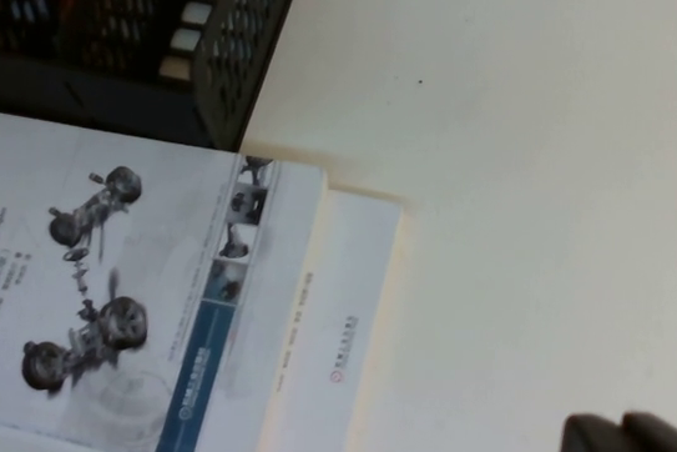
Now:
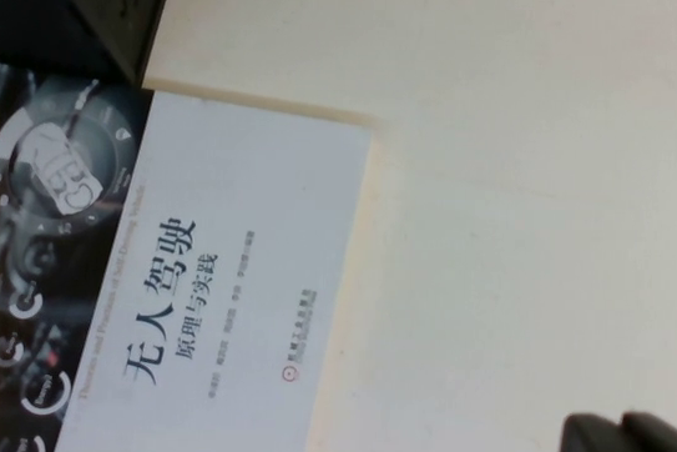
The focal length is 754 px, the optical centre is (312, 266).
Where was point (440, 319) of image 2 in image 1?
[451, 341]
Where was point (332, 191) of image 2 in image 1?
[371, 245]
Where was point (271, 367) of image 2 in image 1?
[322, 371]
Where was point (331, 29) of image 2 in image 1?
[372, 133]
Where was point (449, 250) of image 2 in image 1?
[458, 291]
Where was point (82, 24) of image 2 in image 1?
[200, 123]
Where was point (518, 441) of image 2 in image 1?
[510, 434]
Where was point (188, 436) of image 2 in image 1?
[259, 421]
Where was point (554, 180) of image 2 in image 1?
[538, 242]
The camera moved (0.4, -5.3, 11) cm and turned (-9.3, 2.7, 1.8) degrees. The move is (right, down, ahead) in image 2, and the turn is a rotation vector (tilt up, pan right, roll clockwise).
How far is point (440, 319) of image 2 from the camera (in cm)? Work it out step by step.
Match in image 1: (451, 341)
Lens distortion: small
With the camera's turn undone = (451, 341) rotated by (9.3, -2.7, -1.8) degrees = (415, 214)
Shift in y = 214 - 319 = -105 px
Pixels from centre = 214 - 266 = -52 px
Depth = (focal length * move down - pixels from centre * move ahead) / shift = (754 * (-5.3) - (-52) * 11) / (-105) = (-3996.2 - (-572)) / (-105) = -3424.2 / (-105) = 32.6 cm
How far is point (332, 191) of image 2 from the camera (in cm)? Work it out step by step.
Match in image 1: (371, 245)
Lens distortion: small
With the camera's turn undone = (371, 245) rotated by (9.3, -2.7, -1.8) degrees = (333, 120)
Shift in y = 120 - 191 = -71 px
Pixels from centre = 120 - 266 = -146 px
Depth = (focal length * move down - pixels from centre * move ahead) / shift = (754 * (-5.3) - (-146) * 11) / (-71) = (-3996.2 - (-1606)) / (-71) = -2390.2 / (-71) = 33.7 cm
